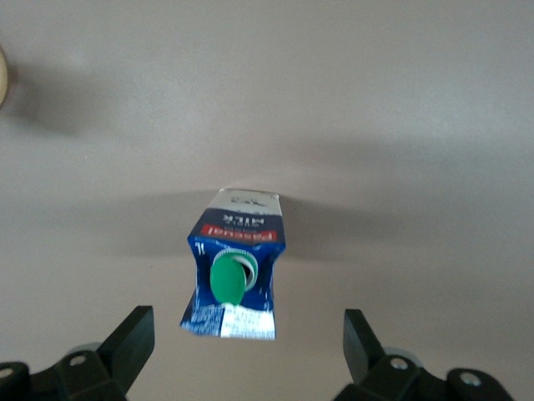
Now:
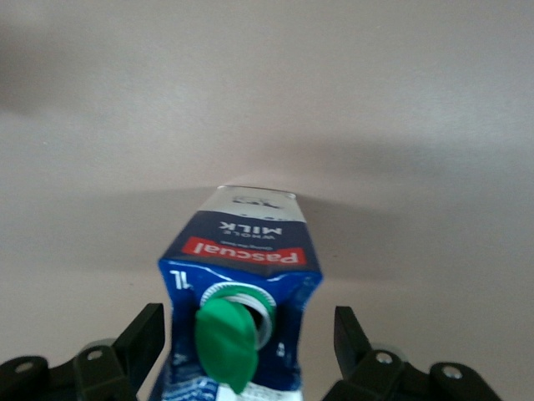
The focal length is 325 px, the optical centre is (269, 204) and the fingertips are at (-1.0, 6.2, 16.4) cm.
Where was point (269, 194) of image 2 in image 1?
[259, 195]
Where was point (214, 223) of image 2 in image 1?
[219, 216]
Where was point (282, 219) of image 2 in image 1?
[265, 213]
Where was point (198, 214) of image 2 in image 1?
[207, 210]
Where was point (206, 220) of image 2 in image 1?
[213, 214]
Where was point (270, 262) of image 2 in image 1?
[255, 239]
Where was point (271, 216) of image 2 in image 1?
[258, 212]
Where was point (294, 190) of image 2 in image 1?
[279, 191]
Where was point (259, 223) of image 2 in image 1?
[249, 216]
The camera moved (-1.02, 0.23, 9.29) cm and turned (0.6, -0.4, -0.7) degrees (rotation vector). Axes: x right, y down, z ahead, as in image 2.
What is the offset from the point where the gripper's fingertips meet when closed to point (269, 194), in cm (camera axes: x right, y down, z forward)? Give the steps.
Match in image 1: (259, 195)
Lens distortion: small
With the camera's turn undone = (259, 195) rotated by (-0.6, 0.4, 0.7) degrees = (261, 198)
Parallax in x = 261 − 269 = -8 px, too small to triangulate
Depth ≈ 30.8 cm
Right of the camera = (x − centre x) × depth ÷ focal length = (269 − 269) × 30.8 ÷ 325 = 0.0 cm
Down from the camera = (y − centre y) × depth ÷ focal length = (194 − 204) × 30.8 ÷ 325 = -0.9 cm
From the fingertips = (right, down, depth) − fingertips = (0.0, -0.9, 30.8) − (-1.0, 6.2, 16.4) = (1.0, -7.1, 14.4) cm
If I closed now, would that point be between the fingertips? no
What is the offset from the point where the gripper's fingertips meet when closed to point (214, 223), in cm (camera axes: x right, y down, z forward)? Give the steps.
Match in image 1: (219, 216)
Lens distortion: small
With the camera's turn undone = (219, 216) rotated by (-0.6, 0.4, 0.7) degrees = (221, 219)
Parallax in x = 221 − 214 = 7 px, too small to triangulate
Depth ≈ 19.6 cm
Right of the camera = (x − centre x) × depth ÷ focal length = (214 − 269) × 19.6 ÷ 325 = -3.3 cm
Down from the camera = (y − centre y) × depth ÷ focal length = (223 − 204) × 19.6 ÷ 325 = 1.1 cm
From the fingertips = (right, down, depth) − fingertips = (-3.3, 1.1, 19.6) − (-1.0, 6.2, 16.4) = (-2.3, -5.1, 3.2) cm
If I closed now, would that point be between the fingertips? no
